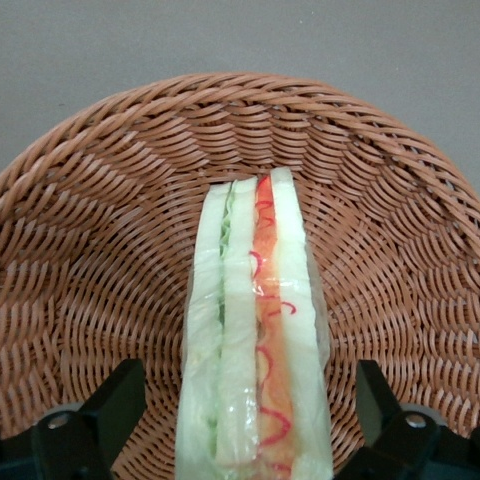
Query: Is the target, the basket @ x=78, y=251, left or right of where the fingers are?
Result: left
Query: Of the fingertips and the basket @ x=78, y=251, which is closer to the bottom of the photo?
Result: the fingertips
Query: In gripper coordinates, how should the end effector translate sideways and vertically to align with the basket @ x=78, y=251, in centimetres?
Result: 10.4 to the left; 3.9 up
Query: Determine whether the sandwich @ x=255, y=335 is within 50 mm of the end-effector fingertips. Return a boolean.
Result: true
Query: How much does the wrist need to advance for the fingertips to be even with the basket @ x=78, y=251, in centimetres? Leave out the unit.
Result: 6.5
